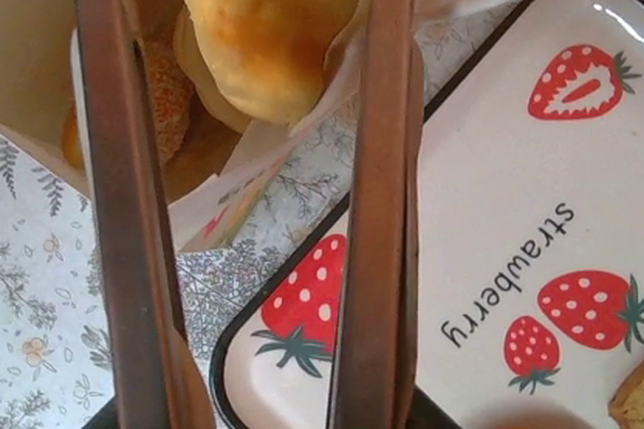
Of the two upright gridlines in a rule-of-thirds overlay, which one, left or right, is more distant from the strawberry-print tray near (582, 163)?
left
Tapping the strawberry-print tray near (582, 163) on its left edge sends it which way, toward the centre or away from the centre of the image?
away from the centre
